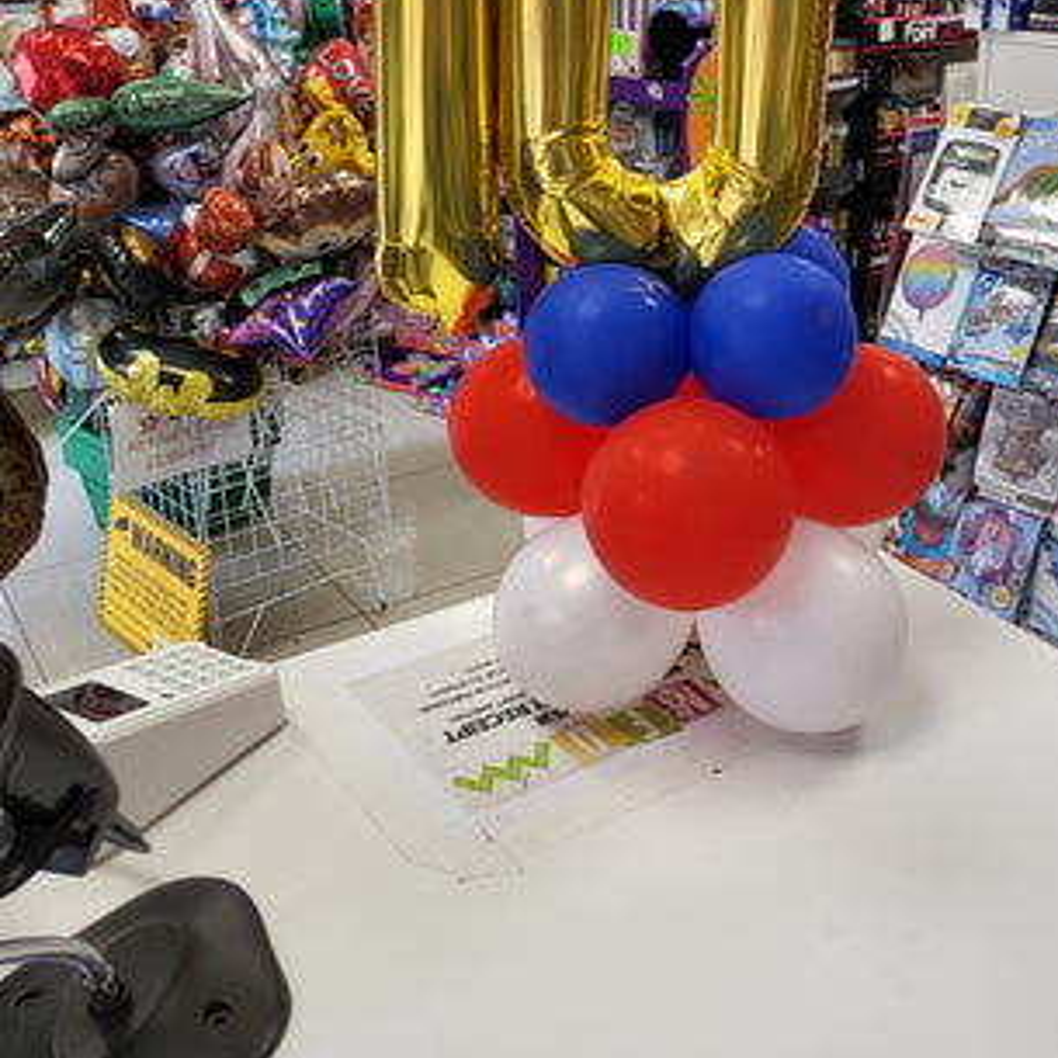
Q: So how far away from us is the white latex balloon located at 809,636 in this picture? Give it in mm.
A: That's 1207 mm.
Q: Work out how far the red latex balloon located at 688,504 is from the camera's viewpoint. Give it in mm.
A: Estimated at 1092 mm.
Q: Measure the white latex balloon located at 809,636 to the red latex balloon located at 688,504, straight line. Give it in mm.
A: Somewhere around 177 mm.
